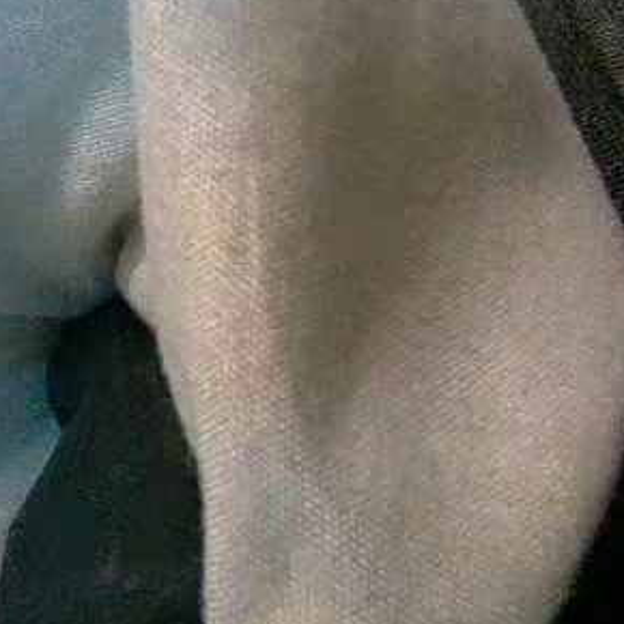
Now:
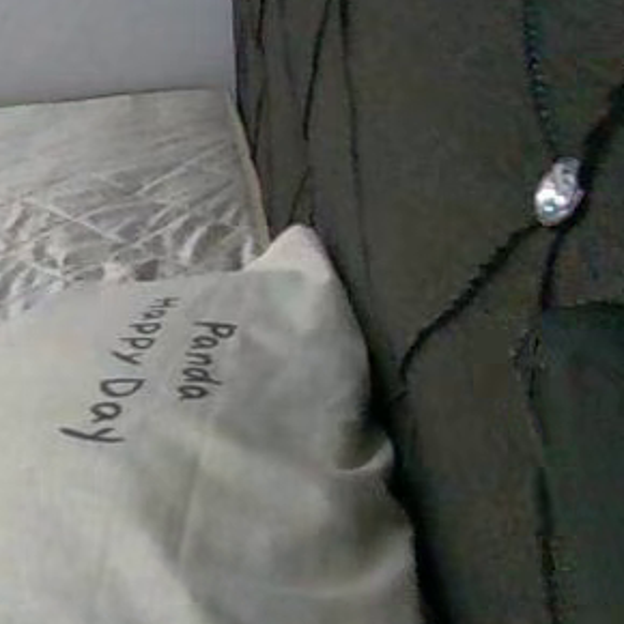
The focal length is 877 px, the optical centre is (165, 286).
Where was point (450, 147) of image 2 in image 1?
out of view
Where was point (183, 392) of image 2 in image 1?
out of view
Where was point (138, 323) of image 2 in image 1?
out of view
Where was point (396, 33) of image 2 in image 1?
out of view
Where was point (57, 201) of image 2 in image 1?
out of view
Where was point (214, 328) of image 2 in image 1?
out of view
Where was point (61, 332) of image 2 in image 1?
out of view
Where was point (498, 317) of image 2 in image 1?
out of view
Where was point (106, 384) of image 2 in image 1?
out of view
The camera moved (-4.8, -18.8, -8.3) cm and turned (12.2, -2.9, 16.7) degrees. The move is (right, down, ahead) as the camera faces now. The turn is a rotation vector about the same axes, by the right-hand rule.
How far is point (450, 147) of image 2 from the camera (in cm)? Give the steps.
Same point in image 1: out of view, so can't triangulate
Estimated depth ≈ 31.6 cm
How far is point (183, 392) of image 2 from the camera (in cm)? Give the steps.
Same point in image 1: out of view, so can't triangulate
Estimated depth ≈ 44.1 cm
